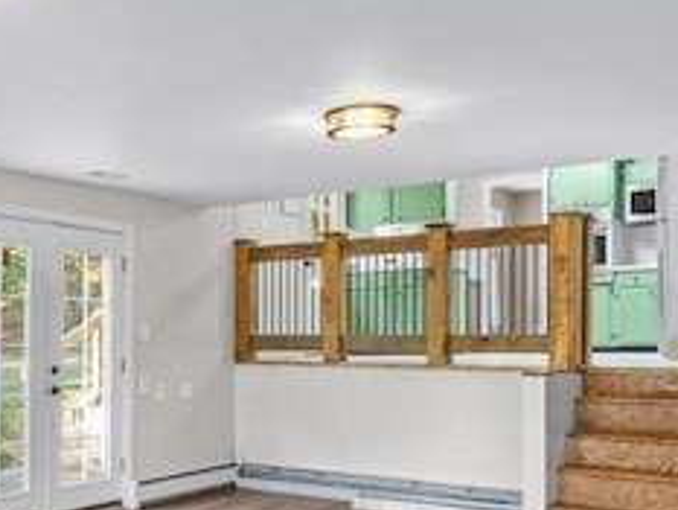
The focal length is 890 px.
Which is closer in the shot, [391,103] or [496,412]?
[391,103]

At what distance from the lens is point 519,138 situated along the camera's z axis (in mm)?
5172

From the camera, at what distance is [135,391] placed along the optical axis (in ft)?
21.2

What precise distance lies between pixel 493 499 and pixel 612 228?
3.85 meters

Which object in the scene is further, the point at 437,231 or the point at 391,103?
the point at 437,231

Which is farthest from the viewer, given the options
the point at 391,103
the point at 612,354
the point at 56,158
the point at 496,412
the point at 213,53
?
the point at 612,354

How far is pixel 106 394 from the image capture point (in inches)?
246

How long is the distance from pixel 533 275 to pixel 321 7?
4.34 metres

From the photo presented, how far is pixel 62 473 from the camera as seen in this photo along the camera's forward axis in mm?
5836

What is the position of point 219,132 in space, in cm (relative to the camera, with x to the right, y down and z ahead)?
(-64, -63, 465)

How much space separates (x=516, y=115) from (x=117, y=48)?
2130 millimetres

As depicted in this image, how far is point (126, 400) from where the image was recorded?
6387 mm

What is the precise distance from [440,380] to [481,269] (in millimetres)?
914

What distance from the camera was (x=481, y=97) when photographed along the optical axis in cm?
424

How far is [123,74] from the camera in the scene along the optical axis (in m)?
3.55

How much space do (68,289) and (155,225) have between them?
3.50ft

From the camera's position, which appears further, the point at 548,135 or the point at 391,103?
the point at 548,135

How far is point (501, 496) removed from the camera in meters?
6.60

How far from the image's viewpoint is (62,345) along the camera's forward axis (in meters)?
5.84

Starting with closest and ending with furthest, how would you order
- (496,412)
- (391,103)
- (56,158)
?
1. (391,103)
2. (56,158)
3. (496,412)

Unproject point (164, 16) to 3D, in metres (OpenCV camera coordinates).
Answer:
(-0.59, -0.79, 2.93)

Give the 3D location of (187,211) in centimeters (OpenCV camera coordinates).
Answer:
(-126, -36, 722)

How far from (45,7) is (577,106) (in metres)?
2.63
